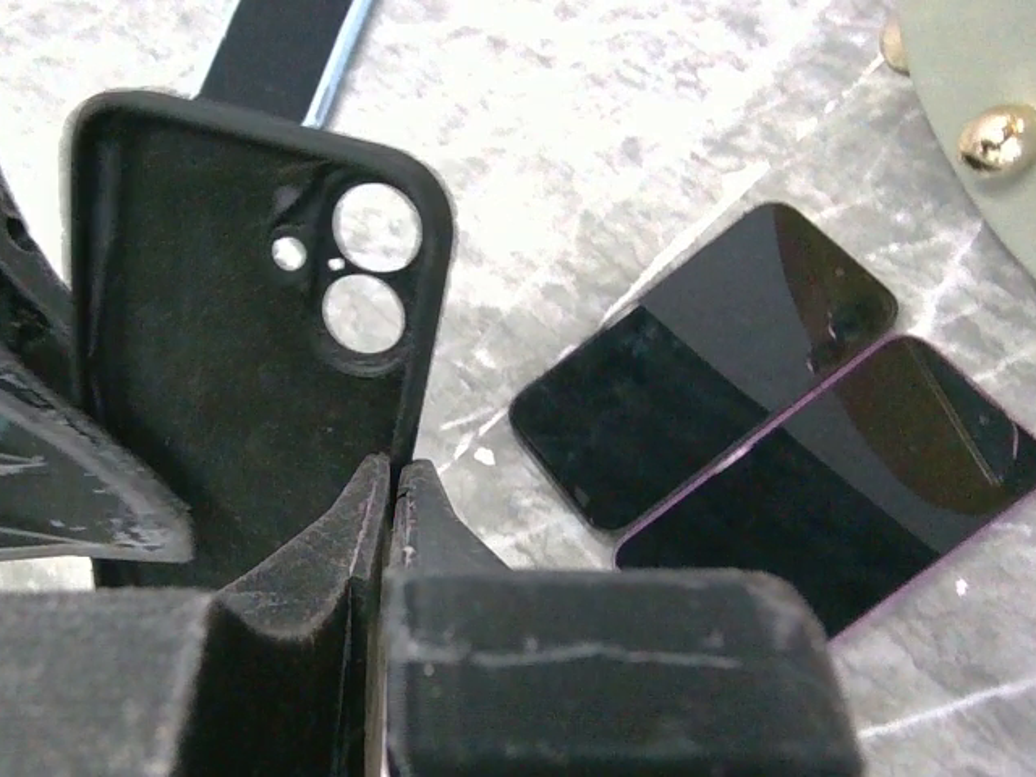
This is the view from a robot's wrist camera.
- Please estimate the real-world length of the glossy black phone at x=771, y=306, taking its longest visible dimension. (in meters)
- Approximately 0.149 meters.
- How wide does the hand have to open to take the glossy black phone at x=771, y=306 (meters)?
- Approximately 0.069 meters.
- How far is the glossy black phone at x=771, y=306 from where the picture was taken (meters)?
- Approximately 0.280 meters.
